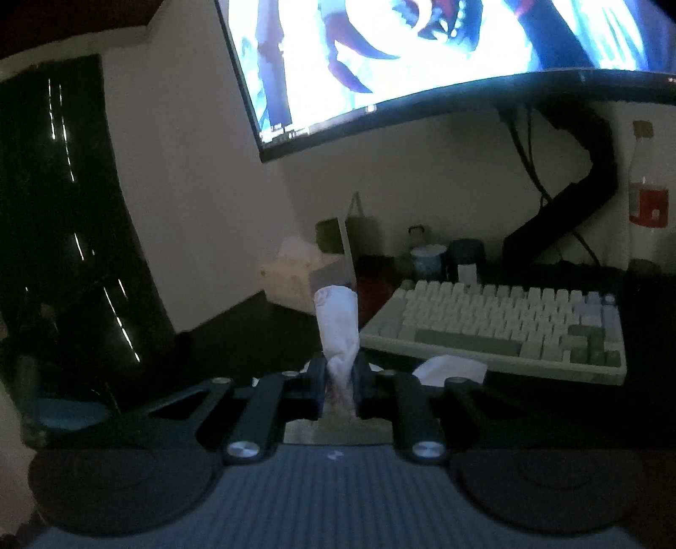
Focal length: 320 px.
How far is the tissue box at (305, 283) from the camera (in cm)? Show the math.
Physical size ≈ 8.5 cm
Endpoints: (304, 260), (308, 313)
Size in the image = √((308 - 304)² + (313 - 260)²) = 53 px
Depth = focal length · physical size / size in the image = 320 · 8.5 / 53 = 51.3 cm
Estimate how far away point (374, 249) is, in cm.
73.5
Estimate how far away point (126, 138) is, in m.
0.940
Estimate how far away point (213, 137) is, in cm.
83.9
